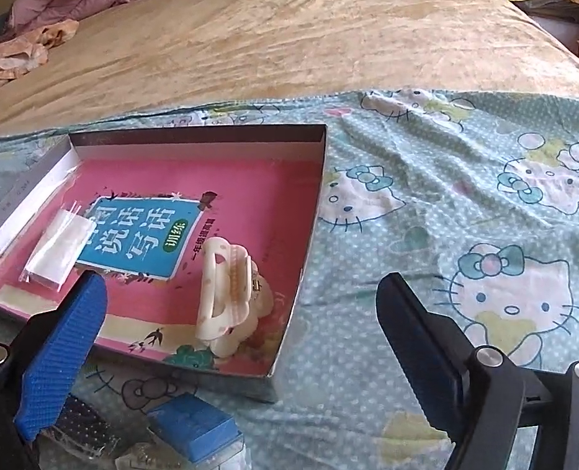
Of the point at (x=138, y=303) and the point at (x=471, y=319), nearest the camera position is the point at (x=471, y=319).
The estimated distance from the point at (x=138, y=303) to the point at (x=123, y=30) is 0.91 metres.
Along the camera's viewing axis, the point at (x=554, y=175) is 0.29 metres out.
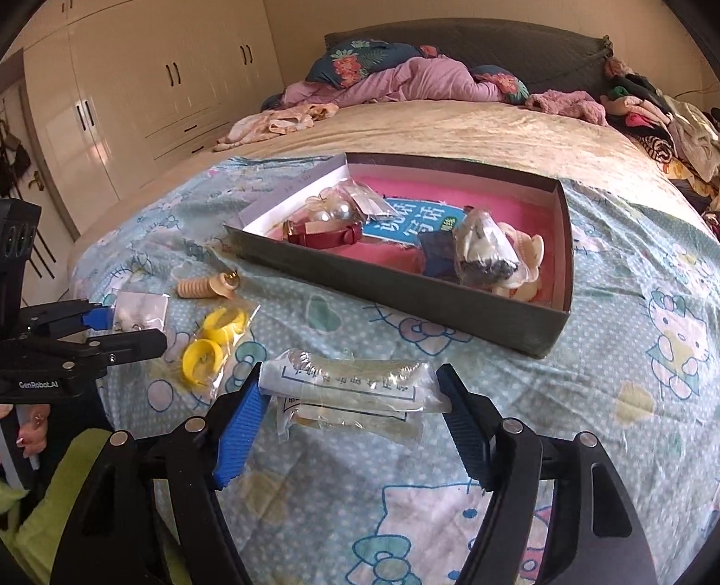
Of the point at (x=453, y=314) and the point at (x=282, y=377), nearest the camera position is the point at (x=282, y=377).
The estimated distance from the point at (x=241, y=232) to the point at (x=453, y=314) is 0.19 metres.
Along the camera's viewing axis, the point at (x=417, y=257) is 0.23 metres out.
